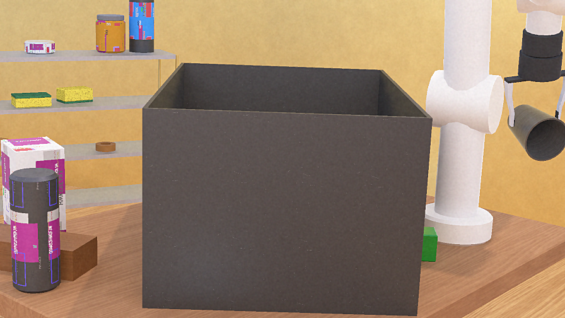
Operator: how far past the can at 34,229 is the cup at 541,135, depth-wise
Use centimetres. Reply in plain English.
Robot: Along the optical axis, the cup at 541,135 lies beyond the can at 34,229 by 71.3 cm.
Operator: how far past point 152,256 is point 101,257, depth-wise
Use centimetres. Reply in plain English.
Robot: Along the optical axis, point 101,257 lies beyond point 152,256 by 16.4 cm.
Operator: how far past point 221,302 is point 226,65, depth-wise
Use centimetres. Reply in plain English.
Robot: Along the optical axis, point 226,65 lies beyond point 221,302 by 33.7 cm.
Operator: how far past point 83,249 is point 439,74, depth-wise
Use centimetres. Reply in plain English.
Robot: Along the optical axis, point 439,74 lies beyond point 83,249 by 15.9 cm.
Operator: Could you tell me how far apart the cup at 541,135 and the can at 34,229 really are, in centimetres? Reply in plain English.
Robot: Straight-line distance, the cup at 541,135 to the can at 34,229: 105.8 cm.
Operator: Judging from the image, how far is point 83,249 from point 101,257, in centimetres? Reply in plain English.
Robot: Between point 83,249 and point 101,257, the distance is 6.9 cm.
Operator: What distance is point 521,11 from the camera at, in centimetres? Reply in plain English.
Robot: The estimated depth of point 521,11 from the camera is 151.6 cm.
Operator: How far does point 521,11 sit from point 152,256, in centimetres? Reply in plain English.
Robot: The straight-line distance between point 152,256 and point 521,11 is 90.5 cm.
